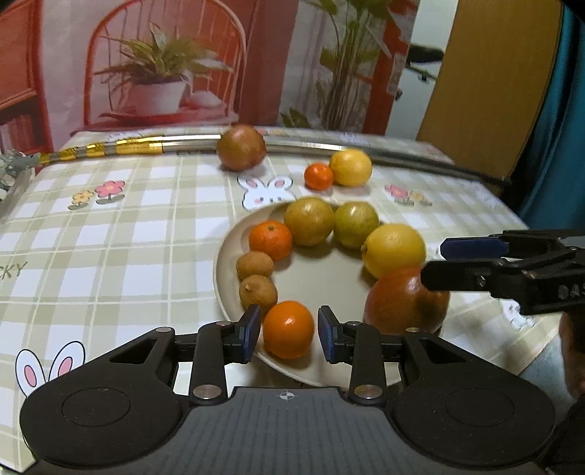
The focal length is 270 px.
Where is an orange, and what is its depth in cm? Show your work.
Location: (288, 329)
Endpoints: (288, 300), (288, 360)
Size in pixels = 360 − 300 = 60 px
Physical size ≈ 3.5 cm
Distance = focal length × physical size ÷ size in pixels = 270 × 3.5 ÷ 60 = 15.8 cm
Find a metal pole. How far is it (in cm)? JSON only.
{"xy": [321, 146], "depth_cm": 42.4}
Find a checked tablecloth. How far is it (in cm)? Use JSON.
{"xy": [109, 234], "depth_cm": 23.7}
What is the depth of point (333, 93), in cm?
70.4
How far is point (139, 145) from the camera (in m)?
0.35
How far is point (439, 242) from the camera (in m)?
0.32
